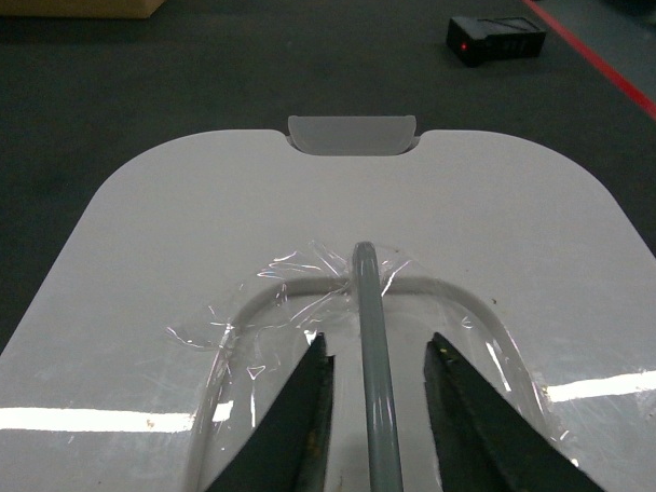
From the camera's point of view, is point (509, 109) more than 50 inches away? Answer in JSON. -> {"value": false}
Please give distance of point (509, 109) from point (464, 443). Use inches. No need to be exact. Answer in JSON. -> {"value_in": 24}
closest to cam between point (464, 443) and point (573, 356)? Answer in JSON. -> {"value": "point (464, 443)"}
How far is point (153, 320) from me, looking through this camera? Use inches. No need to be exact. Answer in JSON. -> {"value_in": 6}
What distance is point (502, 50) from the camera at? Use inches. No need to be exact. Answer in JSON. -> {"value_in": 27}
